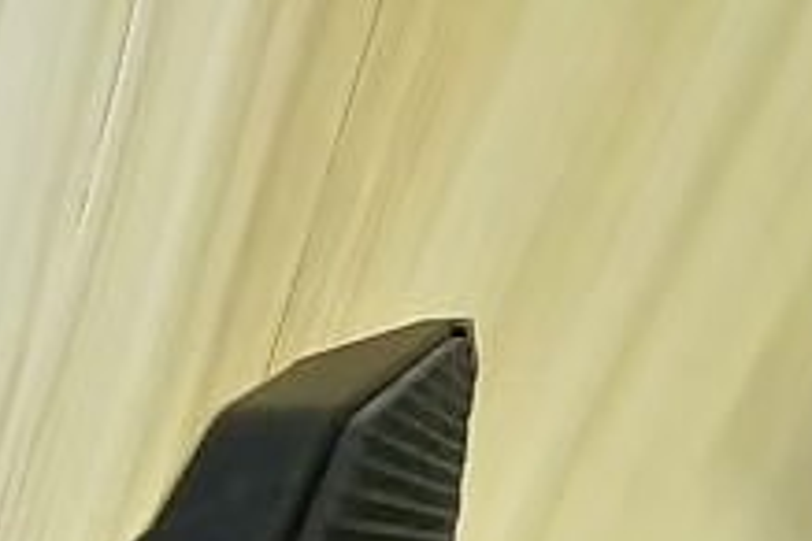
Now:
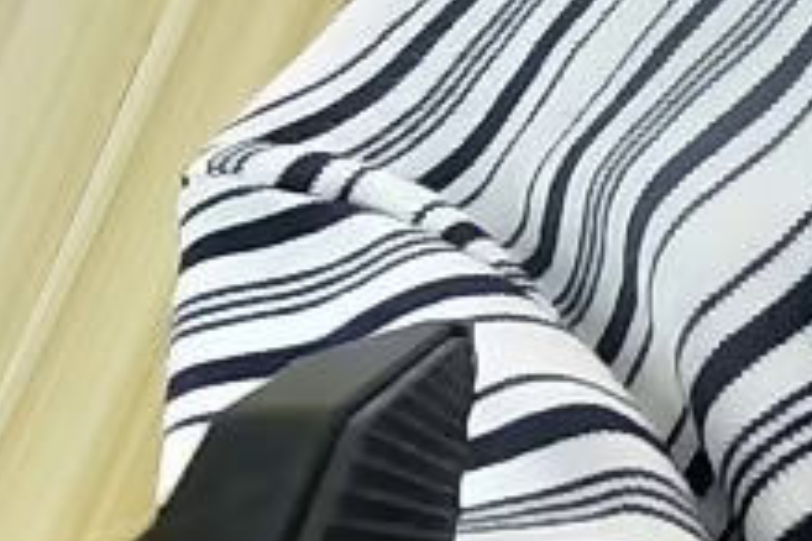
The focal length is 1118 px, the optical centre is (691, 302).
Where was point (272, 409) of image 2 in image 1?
on the gripper
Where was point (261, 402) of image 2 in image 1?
on the gripper
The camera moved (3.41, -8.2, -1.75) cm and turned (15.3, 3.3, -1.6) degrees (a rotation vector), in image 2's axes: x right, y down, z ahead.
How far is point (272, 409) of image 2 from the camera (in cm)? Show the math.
Same point in image 1: it moves with the camera, so can't triangulate
Depth by eye ≈ 7.5 cm
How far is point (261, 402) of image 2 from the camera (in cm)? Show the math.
Same point in image 1: it moves with the camera, so can't triangulate
Depth by eye ≈ 7.7 cm
